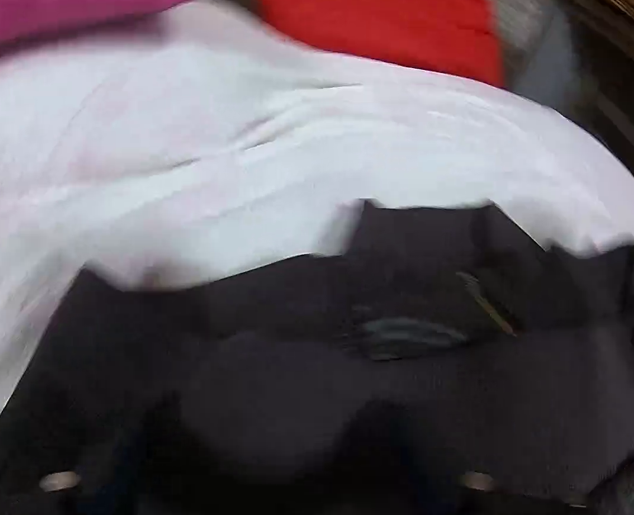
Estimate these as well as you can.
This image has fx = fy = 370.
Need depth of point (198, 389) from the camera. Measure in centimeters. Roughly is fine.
12 cm

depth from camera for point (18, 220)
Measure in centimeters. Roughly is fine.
17 cm

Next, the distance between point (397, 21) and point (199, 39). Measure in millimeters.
306 mm

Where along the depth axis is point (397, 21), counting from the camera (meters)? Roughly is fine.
0.41 m

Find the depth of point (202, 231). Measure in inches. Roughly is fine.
7 in

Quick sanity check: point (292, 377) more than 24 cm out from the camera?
no

